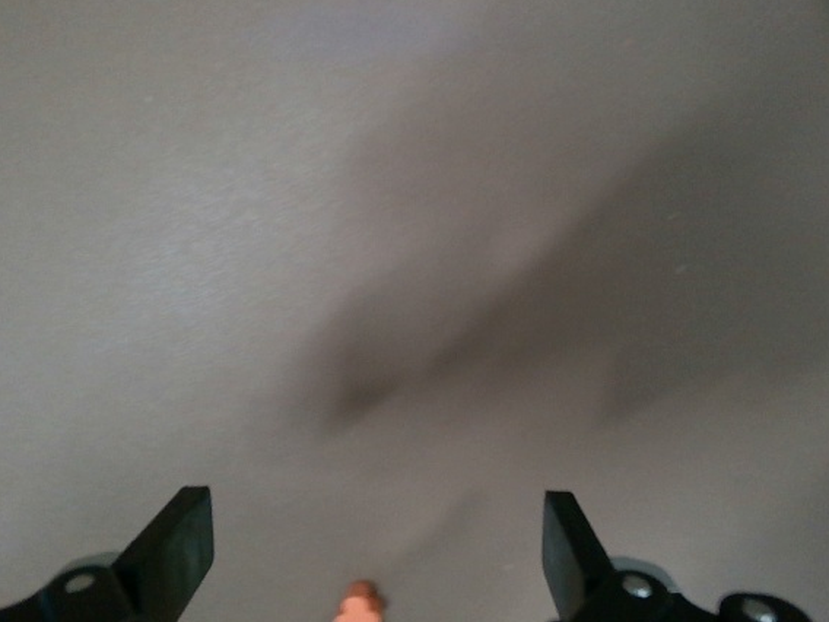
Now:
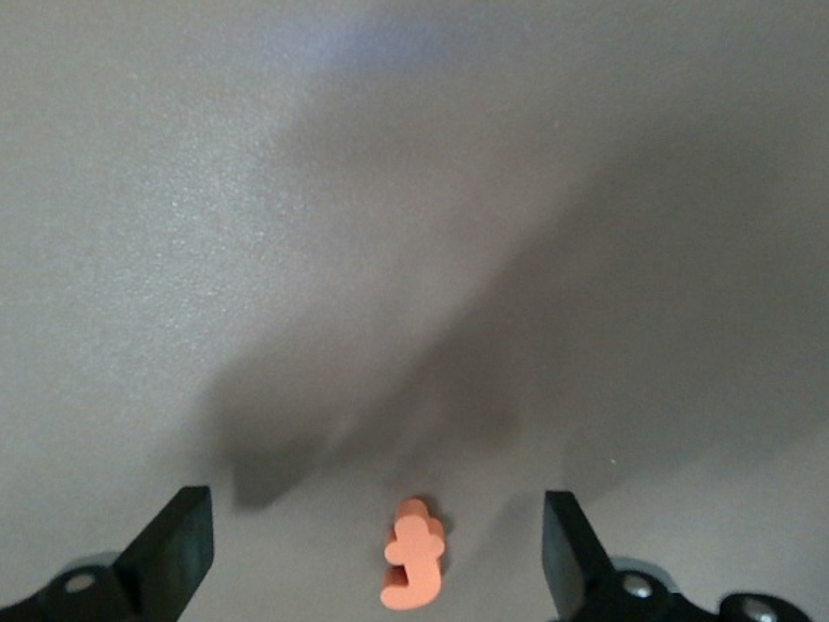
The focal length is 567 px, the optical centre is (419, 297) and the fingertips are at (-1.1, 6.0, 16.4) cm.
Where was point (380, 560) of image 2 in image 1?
out of view
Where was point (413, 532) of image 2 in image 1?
[357, 609]
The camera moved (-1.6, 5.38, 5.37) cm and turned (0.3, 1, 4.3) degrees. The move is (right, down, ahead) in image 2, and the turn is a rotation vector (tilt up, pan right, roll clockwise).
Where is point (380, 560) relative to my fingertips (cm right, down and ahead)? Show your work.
Same point in image 1: out of view, so can't triangulate
Depth by eye ~ 16.6 cm
Right of the camera = (x - centre x) * depth / focal length = (380 - 419) * 16.6 / 567 = -1.1 cm
Down from the camera = (y - centre y) * depth / focal length = (560 - 297) * 16.6 / 567 = 7.7 cm
From the fingertips = (right, down, depth) - fingertips = (-1.1, 7.7, 16.6) - (-1.1, 6.0, 16.4) = (0.0, 1.7, 0.2) cm
Between the fingers? maybe
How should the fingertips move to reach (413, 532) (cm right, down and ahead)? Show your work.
Same point in image 1: (357, 609)
Lens distortion: small
With the camera's turn undone = (357, 609) rotated by (-0.3, -1, -4.3) degrees = (371, 618)
Shift in y = 618 - 532 = 86 px
Pixels from centre = 618 - 297 = 321 px
Depth = (focal length * move down - pixels from centre * move ahead) / shift = (567 * 5.38 - 321 * 5.37) / 86 = (3050.46 - 1723.77) / 86 = 1326.69 / 86 = 15.4 cm
Right of the camera = (x - centre x) * depth / focal length = (413 - 419) * 15.4 / 567 = -0.2 cm
Down from the camera = (y - centre y) * depth / focal length = (532 - 297) * 15.4 / 567 = 6.4 cm
From the fingertips = (right, down, depth) - fingertips = (-0.2, 6.4, 15.4) - (-1.1, 6.0, 16.4) = (0.9, 0.4, -1.0) cm
Between the fingers? yes
